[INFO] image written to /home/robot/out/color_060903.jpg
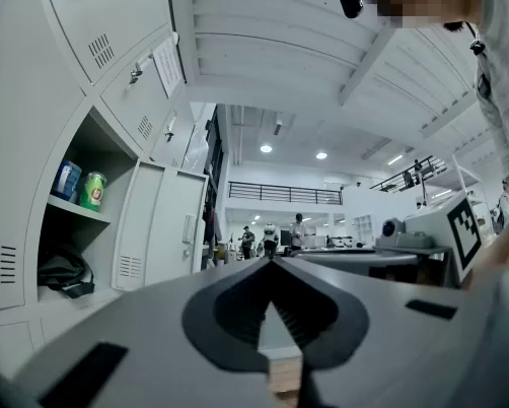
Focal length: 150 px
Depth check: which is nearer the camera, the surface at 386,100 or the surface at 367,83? In this photo, of the surface at 386,100 and the surface at 367,83, the one closer to the camera is the surface at 367,83.
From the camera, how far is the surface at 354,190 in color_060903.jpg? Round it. The surface at 354,190 in color_060903.jpg has a depth from the camera of 444 cm.
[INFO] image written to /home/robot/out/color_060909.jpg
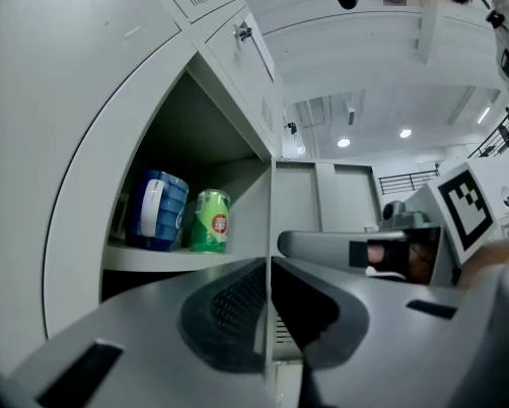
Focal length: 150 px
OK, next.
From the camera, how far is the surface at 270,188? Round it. The surface at 270,188 has a depth from the camera of 32 cm.
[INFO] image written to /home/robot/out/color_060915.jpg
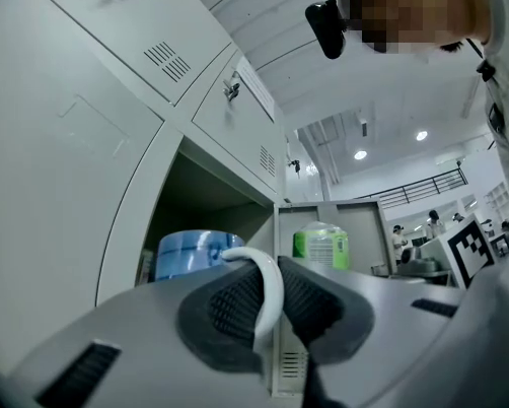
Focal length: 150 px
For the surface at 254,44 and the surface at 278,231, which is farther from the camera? Checking the surface at 254,44 against the surface at 278,231, the farther from the camera turns out to be the surface at 254,44.
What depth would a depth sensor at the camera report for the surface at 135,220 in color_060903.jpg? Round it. The surface at 135,220 in color_060903.jpg lies at roughly 42 cm from the camera.
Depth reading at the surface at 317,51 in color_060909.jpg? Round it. In camera coordinates, the surface at 317,51 in color_060909.jpg has a depth of 100 cm.
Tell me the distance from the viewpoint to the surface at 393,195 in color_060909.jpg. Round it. The surface at 393,195 in color_060909.jpg lies at roughly 430 cm from the camera.
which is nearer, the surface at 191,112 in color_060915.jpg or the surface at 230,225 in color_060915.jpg Comparing how far the surface at 191,112 in color_060915.jpg and the surface at 230,225 in color_060915.jpg are from the camera, the nearer is the surface at 191,112 in color_060915.jpg.
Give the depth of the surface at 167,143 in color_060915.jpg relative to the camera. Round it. The surface at 167,143 in color_060915.jpg appears at a camera distance of 16 cm.
